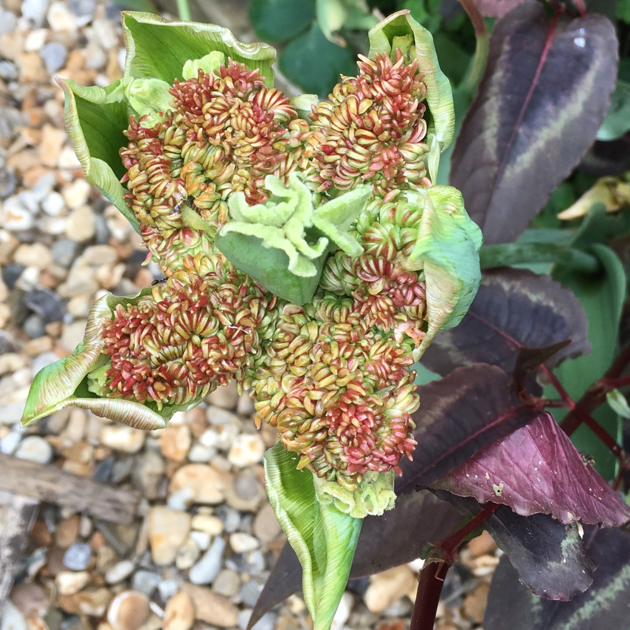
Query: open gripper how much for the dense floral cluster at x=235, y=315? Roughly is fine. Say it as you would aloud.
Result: Seven centimetres
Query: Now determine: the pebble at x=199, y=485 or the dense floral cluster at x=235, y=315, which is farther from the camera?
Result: The pebble
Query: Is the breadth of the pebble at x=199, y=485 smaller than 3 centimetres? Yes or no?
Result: Yes
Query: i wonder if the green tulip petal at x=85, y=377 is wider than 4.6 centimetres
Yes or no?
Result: No
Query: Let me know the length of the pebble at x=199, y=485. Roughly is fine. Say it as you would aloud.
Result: Two centimetres
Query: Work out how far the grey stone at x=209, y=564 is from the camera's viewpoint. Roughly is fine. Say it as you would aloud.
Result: Thirty-five centimetres
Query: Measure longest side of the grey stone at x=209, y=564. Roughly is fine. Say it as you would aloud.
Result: Two centimetres
